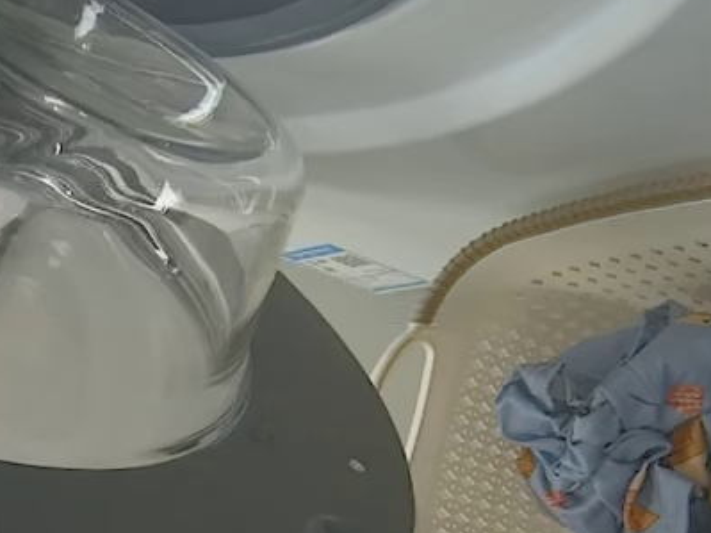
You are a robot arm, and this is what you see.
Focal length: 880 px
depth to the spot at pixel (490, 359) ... 594 millimeters
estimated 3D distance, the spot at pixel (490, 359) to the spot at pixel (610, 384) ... 107 millimeters
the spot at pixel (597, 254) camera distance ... 550 millimeters
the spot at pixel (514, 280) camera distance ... 579 millimeters
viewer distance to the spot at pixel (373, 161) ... 545 millimeters
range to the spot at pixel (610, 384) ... 497 millimeters
